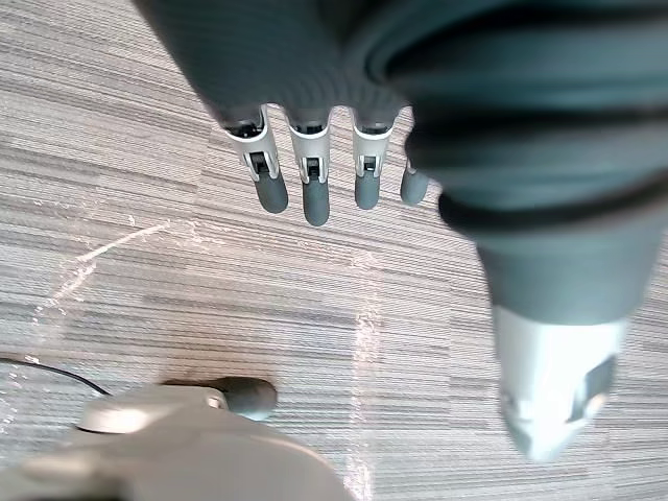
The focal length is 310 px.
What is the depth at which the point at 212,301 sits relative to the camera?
534 mm

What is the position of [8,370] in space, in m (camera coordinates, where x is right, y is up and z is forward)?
(-0.472, -0.156, 0.437)

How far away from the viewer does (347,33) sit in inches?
2.19

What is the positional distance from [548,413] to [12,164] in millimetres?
711

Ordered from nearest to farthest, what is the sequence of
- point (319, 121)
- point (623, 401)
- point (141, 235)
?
1. point (319, 121)
2. point (141, 235)
3. point (623, 401)

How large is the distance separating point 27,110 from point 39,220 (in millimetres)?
183

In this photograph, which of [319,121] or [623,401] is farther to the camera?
[623,401]

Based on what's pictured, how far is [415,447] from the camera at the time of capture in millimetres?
615

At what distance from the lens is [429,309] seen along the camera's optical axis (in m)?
0.670

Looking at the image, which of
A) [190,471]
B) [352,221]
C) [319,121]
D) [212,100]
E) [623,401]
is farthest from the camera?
[623,401]

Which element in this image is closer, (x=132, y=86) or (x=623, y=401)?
(x=132, y=86)

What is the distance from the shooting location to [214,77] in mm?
71

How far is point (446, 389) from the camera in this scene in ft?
2.147

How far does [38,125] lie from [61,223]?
164 mm

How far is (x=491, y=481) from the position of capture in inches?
25.88

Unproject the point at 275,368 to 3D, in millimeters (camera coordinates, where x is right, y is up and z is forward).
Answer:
(-120, -191, 551)

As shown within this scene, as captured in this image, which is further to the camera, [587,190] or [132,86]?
[132,86]

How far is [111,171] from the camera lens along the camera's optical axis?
0.517 meters

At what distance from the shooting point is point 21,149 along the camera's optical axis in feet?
1.582

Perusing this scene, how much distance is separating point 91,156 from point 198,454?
0.539 m

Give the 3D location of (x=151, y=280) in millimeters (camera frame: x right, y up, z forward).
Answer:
(-311, -34, 511)

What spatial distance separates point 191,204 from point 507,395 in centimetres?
56.3

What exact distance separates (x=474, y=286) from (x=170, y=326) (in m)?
0.614
